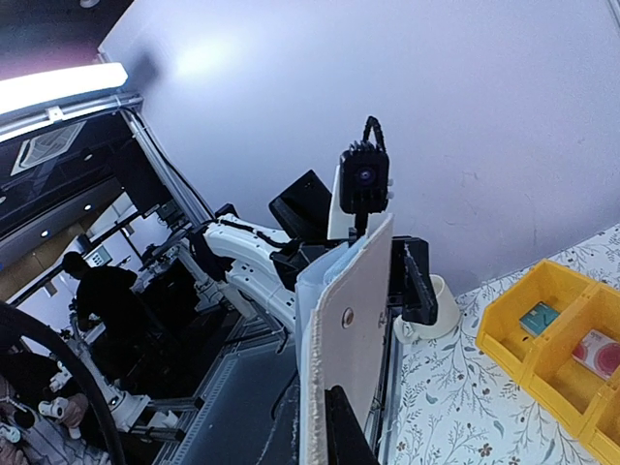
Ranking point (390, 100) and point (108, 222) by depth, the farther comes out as point (108, 222).
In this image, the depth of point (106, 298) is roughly 2.49 meters.
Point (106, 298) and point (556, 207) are 3.10 meters apart.
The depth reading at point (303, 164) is 0.66 meters.
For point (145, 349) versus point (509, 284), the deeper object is point (145, 349).
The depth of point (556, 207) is 0.56 meters.
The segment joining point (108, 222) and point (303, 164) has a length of 4.13 meters.
